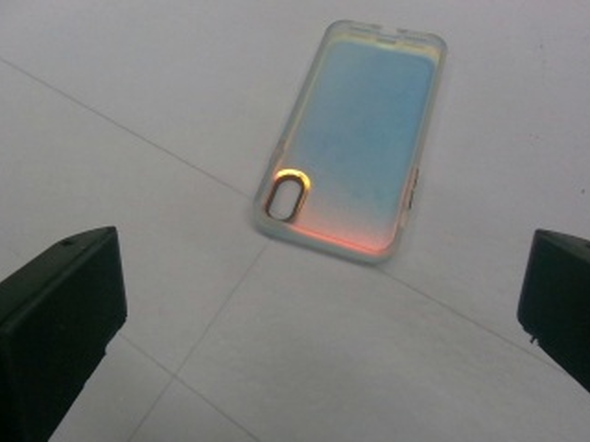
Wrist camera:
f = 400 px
hey which is further back, the spot at pixel (283, 350) or the phone case at (364, 118)
Tell me briefly. The more distant is the phone case at (364, 118).
Need depth of the spot at pixel (157, 170) from the camera. A rough figure will do. Tell me briefly. About 23 cm.
What is the distance between the camera and the spot at pixel (404, 242)? A rough figure will do. Tell me briefly. It's about 20 cm away.
Measured from the camera, is the spot at pixel (572, 275) farther than the spot at pixel (421, 336)? no
what depth is the spot at pixel (26, 199) at
A rough figure will do. Tell me briefly. 22 cm, roughly.
How far is the spot at pixel (507, 205) from where the picture was taken? A rough figure will do. Tell me briefly. The spot at pixel (507, 205) sits about 21 cm away.
Straight-line distance, the spot at pixel (507, 205) to the phone case at (364, 118)? A rough figure will do. Tell me briefly. About 9 cm apart.
